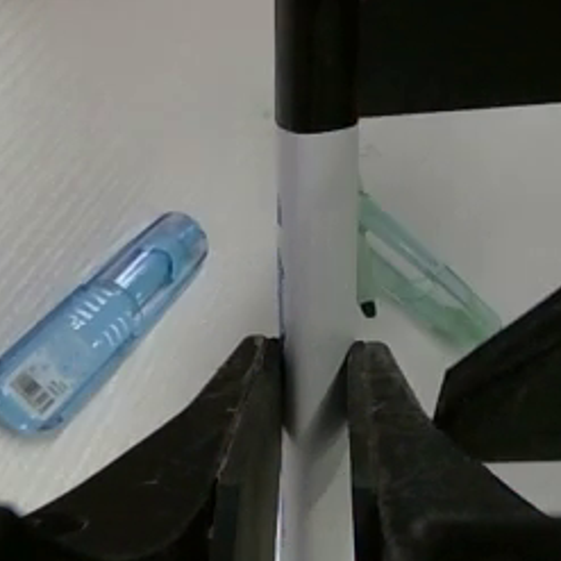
### Can you tell whether the blue pen is broader than 1.3 centimetres?
A: No B: Yes
B

### What is the longest dimension of the blue pen?
A: 15.3 centimetres B: 8.7 centimetres
B

